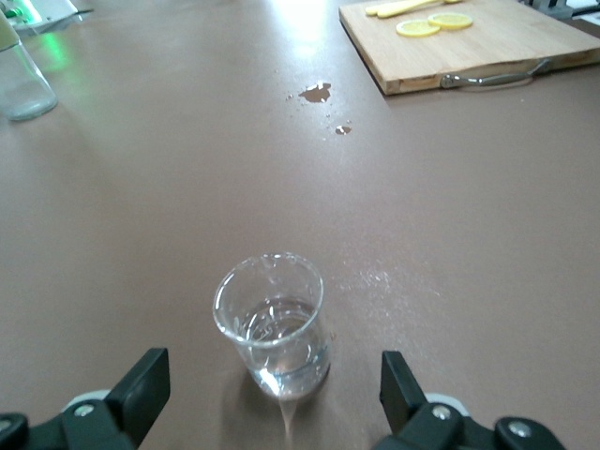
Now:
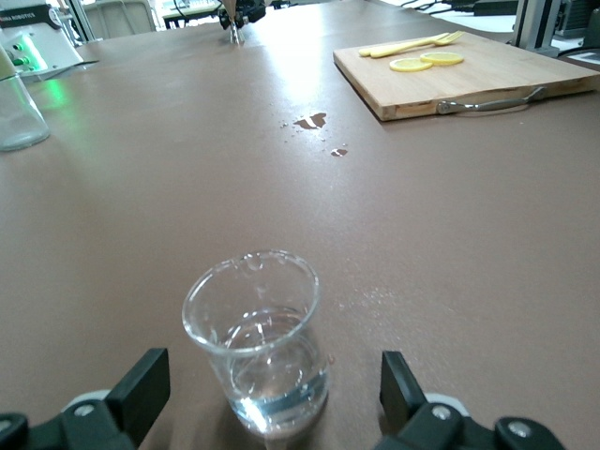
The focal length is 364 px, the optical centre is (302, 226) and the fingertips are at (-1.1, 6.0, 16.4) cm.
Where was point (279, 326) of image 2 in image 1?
[289, 308]
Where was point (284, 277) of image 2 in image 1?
[294, 273]
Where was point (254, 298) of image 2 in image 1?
[268, 288]
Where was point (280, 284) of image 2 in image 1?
[290, 278]
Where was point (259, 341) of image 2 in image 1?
[272, 324]
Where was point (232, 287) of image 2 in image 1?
[250, 280]
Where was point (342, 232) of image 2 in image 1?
[344, 217]
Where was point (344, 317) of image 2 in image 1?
[344, 298]
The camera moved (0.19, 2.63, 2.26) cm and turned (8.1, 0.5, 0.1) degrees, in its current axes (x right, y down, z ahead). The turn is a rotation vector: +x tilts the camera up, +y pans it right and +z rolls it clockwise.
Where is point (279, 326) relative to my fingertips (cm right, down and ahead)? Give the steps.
In image 1: (289, 308)
Lens distortion: small
Corrected for the turn = (289, 308) rotated by (-8.1, -0.5, -0.1) degrees = (285, 364)
Disparity in y = 364 - 326 = 38 px
Pixels from centre = 364 - 226 = 138 px
Depth = (focal length × move down - pixels from centre × move ahead) / disparity = (364 × 2.63 - 138 × 2.26) / 38 = (957.32 - 311.88) / 38 = 645.44 / 38 = 17.0 cm
Right of the camera = (x - centre x) × depth / focal length = (279 - 302) × 17.0 / 364 = -1.1 cm
Down from the camera = (y - centre y) × depth / focal length = (326 - 226) × 17.0 / 364 = 4.7 cm
Offset = (right, down, depth) - fingertips = (-1.1, 4.7, 17.0) - (-1.1, 6.0, 16.4) = (0.0, -1.3, 0.6) cm
Between the fingers? maybe
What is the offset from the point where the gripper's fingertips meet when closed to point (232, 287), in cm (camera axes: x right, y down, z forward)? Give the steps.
In image 1: (250, 280)
Lens distortion: small
Corrected for the turn = (250, 280) rotated by (-8.1, -0.5, -0.1) degrees = (245, 334)
Disparity in y = 334 - 287 = 47 px
Pixels from centre = 334 - 226 = 108 px
Depth = (focal length × move down - pixels from centre × move ahead) / disparity = (364 × 2.63 - 108 × 2.26) / 47 = (957.32 - 244.08) / 47 = 713.24 / 47 = 15.2 cm
Right of the camera = (x - centre x) × depth / focal length = (232 - 302) × 15.2 / 364 = -2.9 cm
Down from the camera = (y - centre y) × depth / focal length = (287 - 226) × 15.2 / 364 = 2.5 cm
Offset = (right, down, depth) - fingertips = (-2.9, 2.5, 15.2) - (-1.1, 6.0, 16.4) = (-1.8, -3.5, -1.2) cm
Between the fingers? no
